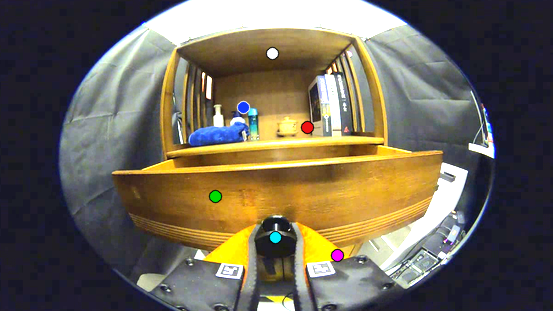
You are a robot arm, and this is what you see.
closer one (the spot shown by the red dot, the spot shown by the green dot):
the spot shown by the green dot
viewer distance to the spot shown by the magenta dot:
7 cm
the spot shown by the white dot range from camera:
45 cm
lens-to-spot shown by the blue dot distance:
68 cm
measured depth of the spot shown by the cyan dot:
9 cm
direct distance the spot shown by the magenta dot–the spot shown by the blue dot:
73 cm
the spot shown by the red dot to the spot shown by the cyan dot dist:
66 cm
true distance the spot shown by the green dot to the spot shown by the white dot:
61 cm
